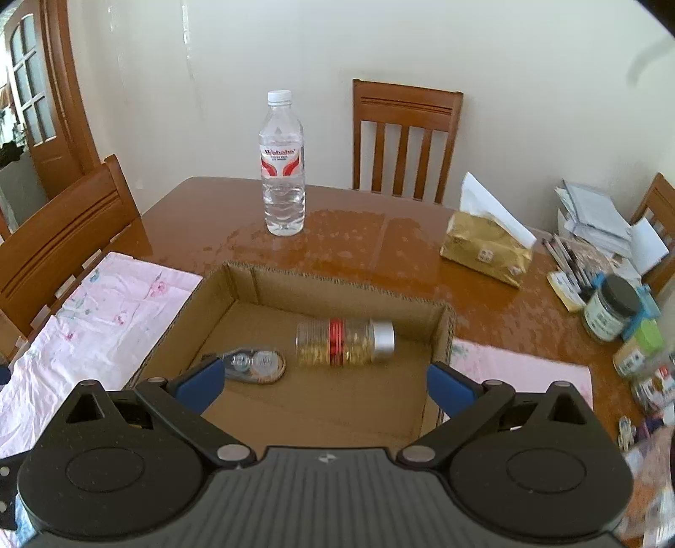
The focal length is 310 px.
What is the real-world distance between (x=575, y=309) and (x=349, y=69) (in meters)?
1.022

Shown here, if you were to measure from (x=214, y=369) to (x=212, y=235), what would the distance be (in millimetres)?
416

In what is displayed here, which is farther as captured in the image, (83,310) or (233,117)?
(233,117)

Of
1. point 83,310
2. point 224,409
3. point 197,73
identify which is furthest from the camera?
point 197,73

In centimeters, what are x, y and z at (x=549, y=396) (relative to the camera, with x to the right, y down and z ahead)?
(6.4, 3.1, 7.0)

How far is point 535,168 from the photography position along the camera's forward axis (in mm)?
936

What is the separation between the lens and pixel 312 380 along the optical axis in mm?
297

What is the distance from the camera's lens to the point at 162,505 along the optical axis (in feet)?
0.123

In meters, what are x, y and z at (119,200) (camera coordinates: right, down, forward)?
(-0.424, -0.181, 0.522)

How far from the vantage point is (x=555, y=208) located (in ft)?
3.295

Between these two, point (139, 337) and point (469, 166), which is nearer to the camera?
point (139, 337)

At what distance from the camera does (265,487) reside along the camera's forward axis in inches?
1.81

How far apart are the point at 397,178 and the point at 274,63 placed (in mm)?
656

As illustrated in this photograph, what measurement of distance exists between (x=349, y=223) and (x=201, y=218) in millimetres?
267

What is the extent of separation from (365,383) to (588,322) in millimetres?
334

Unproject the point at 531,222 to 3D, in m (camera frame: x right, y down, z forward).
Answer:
(0.853, -0.278, 1.087)

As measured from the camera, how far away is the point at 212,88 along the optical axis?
3.531 feet

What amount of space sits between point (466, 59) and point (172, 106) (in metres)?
1.267

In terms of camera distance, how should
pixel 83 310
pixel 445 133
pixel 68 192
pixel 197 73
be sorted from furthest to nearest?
pixel 197 73 > pixel 445 133 > pixel 68 192 > pixel 83 310

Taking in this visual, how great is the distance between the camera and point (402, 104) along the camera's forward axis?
35.79 inches

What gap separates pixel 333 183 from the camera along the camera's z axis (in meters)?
1.268

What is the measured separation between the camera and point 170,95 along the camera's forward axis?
112.7 centimetres

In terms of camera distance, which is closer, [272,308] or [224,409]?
[224,409]
